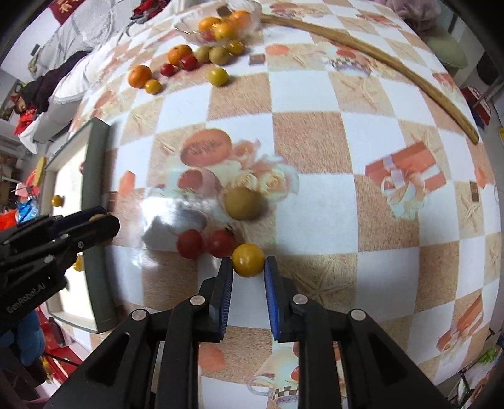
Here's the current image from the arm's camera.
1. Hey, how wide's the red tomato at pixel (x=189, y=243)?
22 millimeters, roughly.
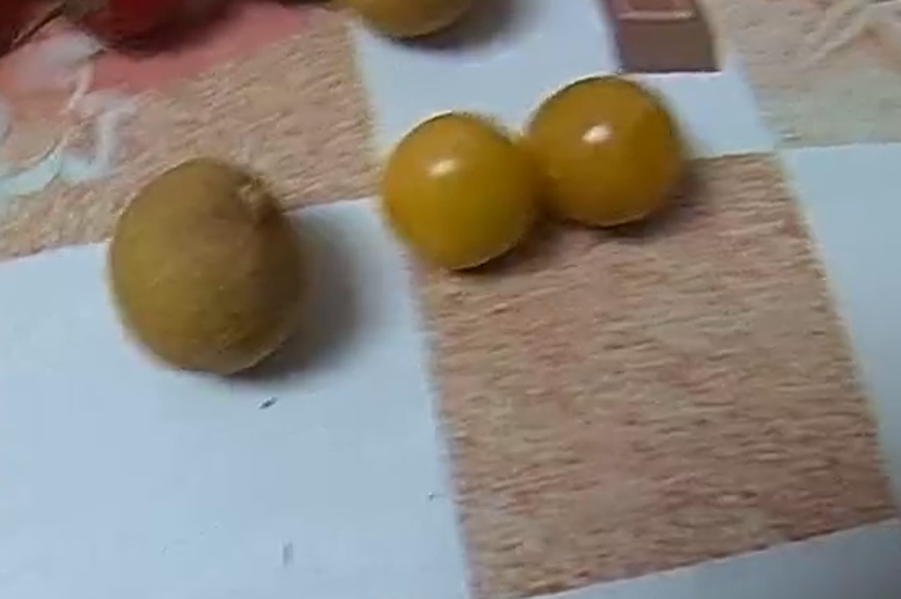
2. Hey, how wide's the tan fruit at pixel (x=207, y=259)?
25 millimeters, roughly.
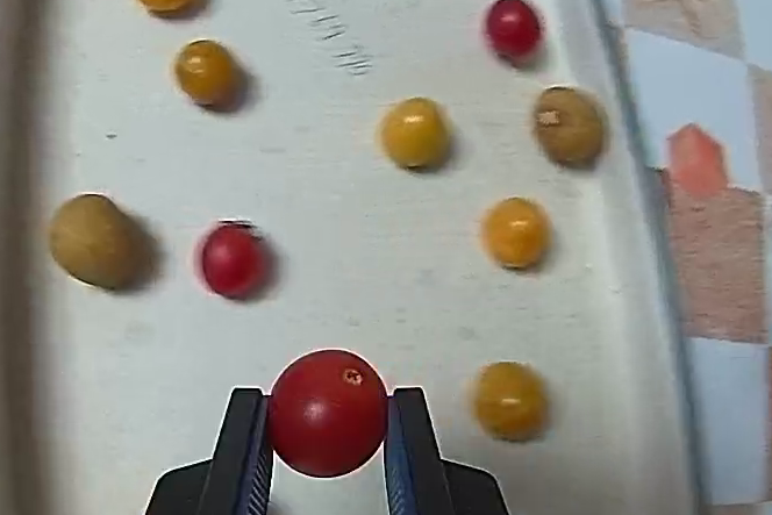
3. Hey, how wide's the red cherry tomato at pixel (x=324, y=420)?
19 millimeters, roughly.
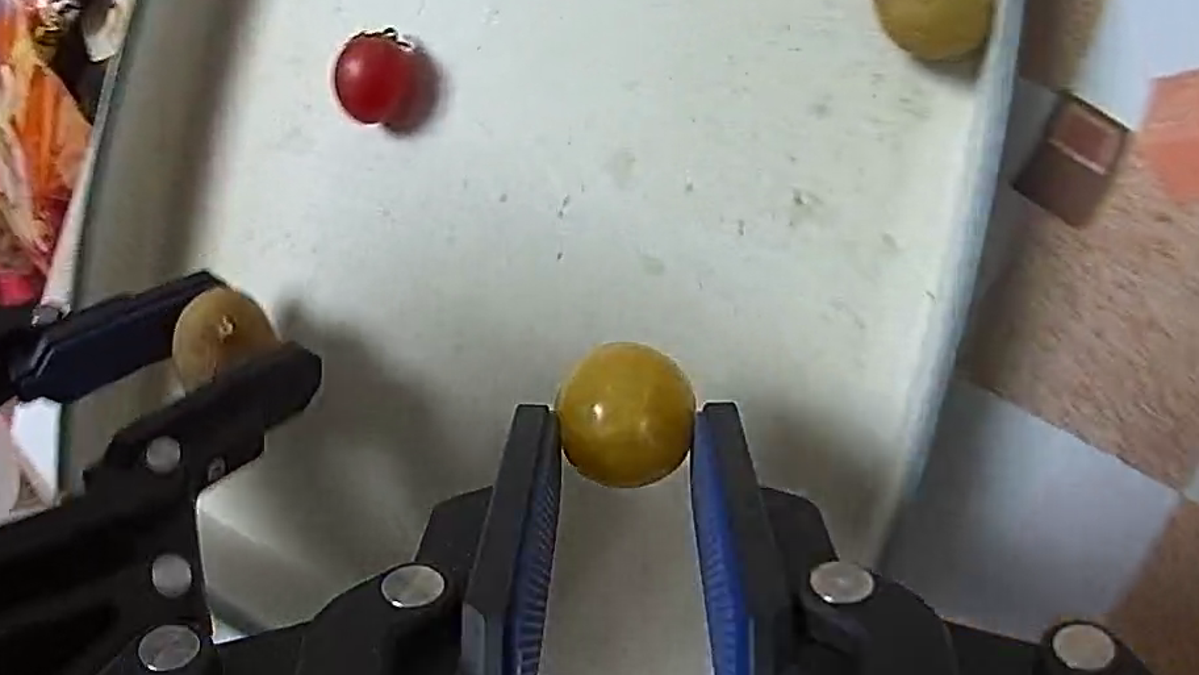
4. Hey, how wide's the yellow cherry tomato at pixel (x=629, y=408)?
21 millimeters, roughly.
